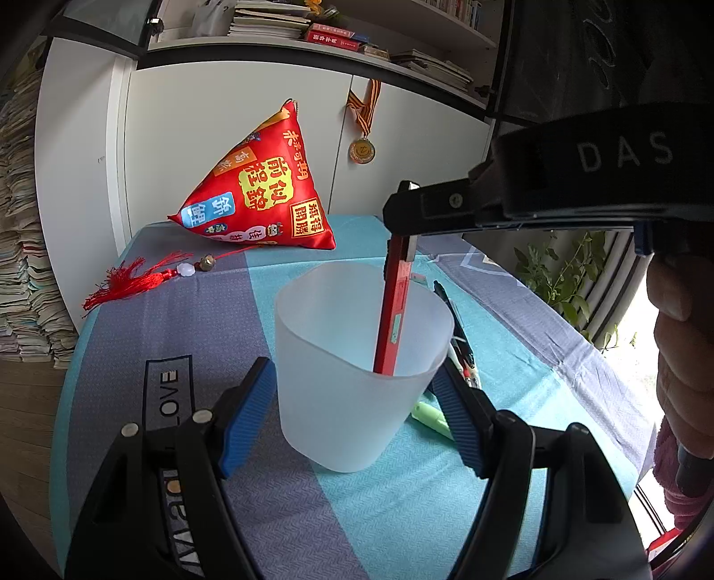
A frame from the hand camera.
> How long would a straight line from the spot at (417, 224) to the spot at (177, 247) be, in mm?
326
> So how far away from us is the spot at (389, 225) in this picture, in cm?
11.1
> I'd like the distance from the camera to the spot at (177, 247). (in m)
0.296
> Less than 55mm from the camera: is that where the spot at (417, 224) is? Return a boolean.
False
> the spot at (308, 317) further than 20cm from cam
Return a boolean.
False
